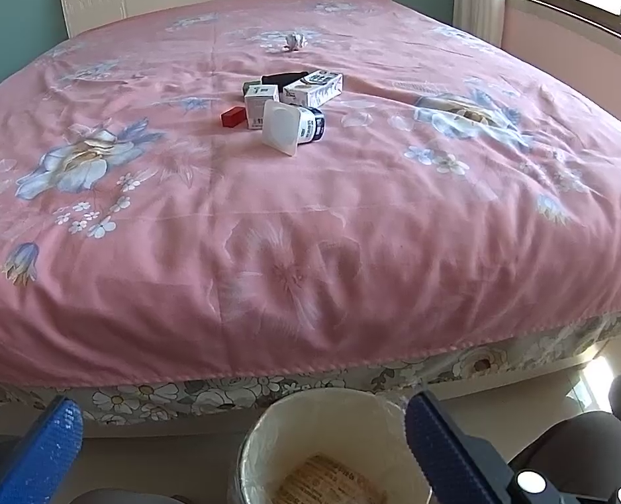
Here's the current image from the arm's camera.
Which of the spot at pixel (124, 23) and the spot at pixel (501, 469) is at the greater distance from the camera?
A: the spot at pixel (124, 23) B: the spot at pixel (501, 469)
A: the spot at pixel (124, 23)
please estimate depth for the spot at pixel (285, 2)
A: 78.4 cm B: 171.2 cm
B: 171.2 cm
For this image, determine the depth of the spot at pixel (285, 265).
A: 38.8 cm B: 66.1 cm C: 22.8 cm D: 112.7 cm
A: 38.8 cm
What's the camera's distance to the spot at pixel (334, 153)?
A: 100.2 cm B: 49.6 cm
B: 49.6 cm
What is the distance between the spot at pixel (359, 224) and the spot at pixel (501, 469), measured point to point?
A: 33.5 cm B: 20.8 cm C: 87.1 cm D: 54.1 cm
A: 33.5 cm
